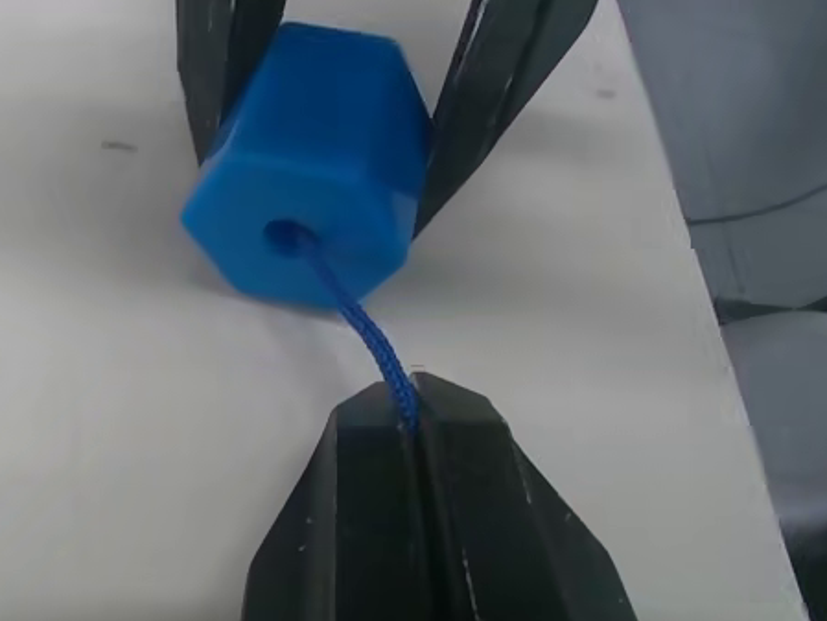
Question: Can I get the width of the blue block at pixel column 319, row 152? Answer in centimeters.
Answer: It's about 2.9 cm across.

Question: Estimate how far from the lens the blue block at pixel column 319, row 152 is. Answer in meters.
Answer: The depth is 0.091 m.

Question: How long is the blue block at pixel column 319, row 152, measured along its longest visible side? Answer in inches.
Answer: About 1.6 in, I think.

